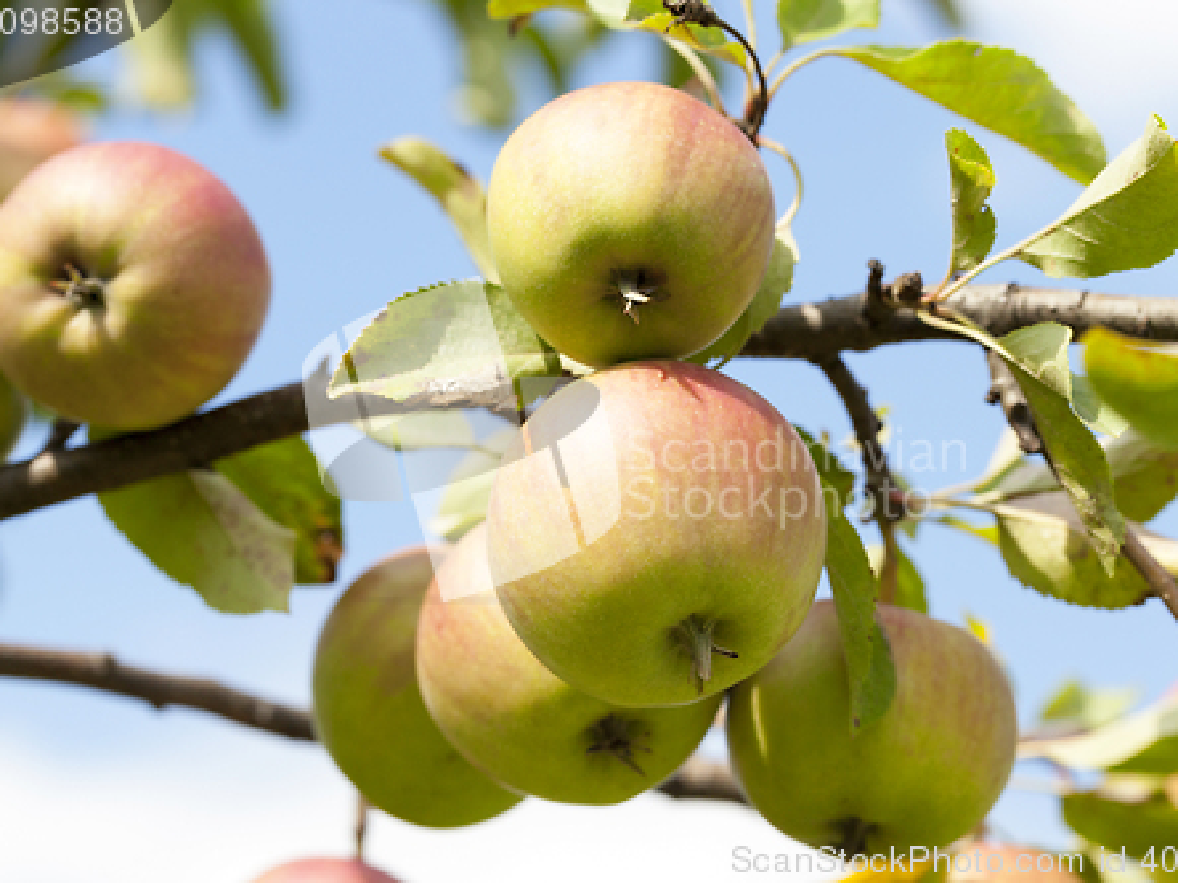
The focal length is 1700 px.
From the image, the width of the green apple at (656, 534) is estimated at 0.064 meters.
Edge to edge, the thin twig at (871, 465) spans 0.005 meters.
